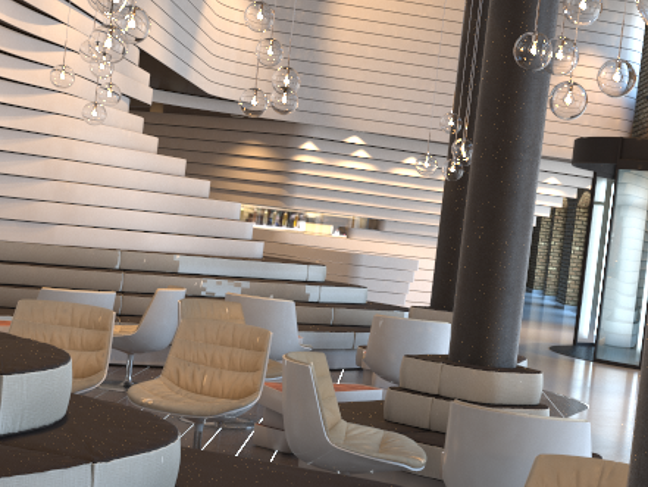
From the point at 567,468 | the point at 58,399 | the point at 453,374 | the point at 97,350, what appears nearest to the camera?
the point at 58,399

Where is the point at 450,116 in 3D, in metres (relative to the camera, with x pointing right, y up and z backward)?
(0.97, 0.97, -9.91)

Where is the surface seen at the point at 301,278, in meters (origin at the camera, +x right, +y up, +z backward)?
(-0.21, -0.35, -12.81)

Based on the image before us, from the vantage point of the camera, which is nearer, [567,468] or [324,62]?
[567,468]

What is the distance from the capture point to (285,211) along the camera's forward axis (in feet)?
66.4

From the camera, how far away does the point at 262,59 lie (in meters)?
7.71

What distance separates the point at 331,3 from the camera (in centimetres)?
1901

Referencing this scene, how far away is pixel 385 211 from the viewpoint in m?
20.3

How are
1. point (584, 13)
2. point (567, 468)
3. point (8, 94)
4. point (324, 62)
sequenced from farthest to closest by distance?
point (324, 62) > point (8, 94) > point (584, 13) > point (567, 468)

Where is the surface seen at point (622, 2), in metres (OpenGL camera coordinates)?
(4.59, 3.71, -19.73)

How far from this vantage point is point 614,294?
15.5 meters

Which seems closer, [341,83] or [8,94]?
[8,94]

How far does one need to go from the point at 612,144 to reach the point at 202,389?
9829mm

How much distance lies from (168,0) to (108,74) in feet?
18.4

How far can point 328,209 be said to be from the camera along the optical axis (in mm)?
19993

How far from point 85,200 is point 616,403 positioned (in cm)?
506

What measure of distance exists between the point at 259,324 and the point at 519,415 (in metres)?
4.94

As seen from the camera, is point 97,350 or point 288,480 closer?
point 288,480

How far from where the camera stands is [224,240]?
1247 cm

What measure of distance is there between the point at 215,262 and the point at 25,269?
1.92m

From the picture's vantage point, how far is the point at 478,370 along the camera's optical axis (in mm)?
6658

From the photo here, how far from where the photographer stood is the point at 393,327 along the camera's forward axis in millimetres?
9085

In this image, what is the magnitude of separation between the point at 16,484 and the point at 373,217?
1730 cm
